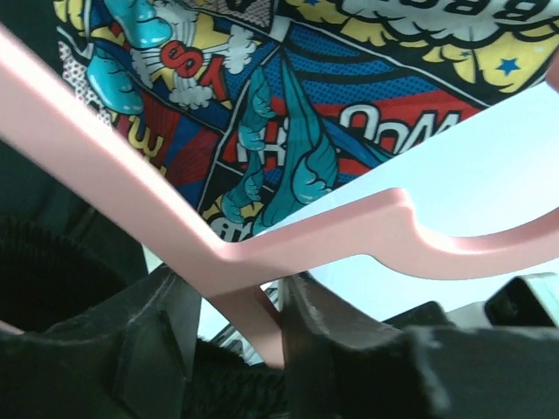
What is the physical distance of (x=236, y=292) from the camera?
0.117 metres

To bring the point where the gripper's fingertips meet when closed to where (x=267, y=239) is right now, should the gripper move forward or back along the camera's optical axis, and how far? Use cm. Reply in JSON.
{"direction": "back", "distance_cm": 4.2}

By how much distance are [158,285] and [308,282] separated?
40 mm

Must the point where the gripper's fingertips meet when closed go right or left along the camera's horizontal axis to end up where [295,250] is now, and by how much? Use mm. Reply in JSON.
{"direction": "right", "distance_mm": 21}

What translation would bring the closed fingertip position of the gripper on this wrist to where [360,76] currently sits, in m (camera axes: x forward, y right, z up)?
(0.134, 0.075, 0.116)

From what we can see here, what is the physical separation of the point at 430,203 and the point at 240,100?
17.40 inches

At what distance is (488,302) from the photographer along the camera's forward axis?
0.789 ft

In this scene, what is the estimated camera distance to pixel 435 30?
0.871 ft

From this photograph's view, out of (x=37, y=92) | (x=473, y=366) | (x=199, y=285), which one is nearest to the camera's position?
(x=473, y=366)

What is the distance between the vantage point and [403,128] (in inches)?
11.35

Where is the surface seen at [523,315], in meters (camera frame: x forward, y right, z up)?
(0.214, 0.132, -0.058)

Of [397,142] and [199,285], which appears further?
[397,142]

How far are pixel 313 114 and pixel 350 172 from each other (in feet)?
0.188

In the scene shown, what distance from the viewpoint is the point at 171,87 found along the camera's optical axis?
32.1 centimetres

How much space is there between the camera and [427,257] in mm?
112

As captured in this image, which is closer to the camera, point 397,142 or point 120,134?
point 397,142

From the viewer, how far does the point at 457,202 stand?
63.3cm

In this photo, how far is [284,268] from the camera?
0.361 ft

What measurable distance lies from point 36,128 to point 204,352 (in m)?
0.117

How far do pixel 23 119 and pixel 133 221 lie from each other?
0.106ft

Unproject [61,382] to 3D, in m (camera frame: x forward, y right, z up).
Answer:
(0.048, -0.029, -0.023)

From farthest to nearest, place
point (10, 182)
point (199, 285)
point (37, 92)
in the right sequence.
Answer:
point (10, 182), point (199, 285), point (37, 92)

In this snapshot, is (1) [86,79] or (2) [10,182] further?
(1) [86,79]

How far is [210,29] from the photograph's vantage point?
0.317 metres

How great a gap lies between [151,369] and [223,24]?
300 mm

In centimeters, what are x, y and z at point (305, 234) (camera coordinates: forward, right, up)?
(10.2, 0.7, -0.7)

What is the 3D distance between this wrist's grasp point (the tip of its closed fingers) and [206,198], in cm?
23.5
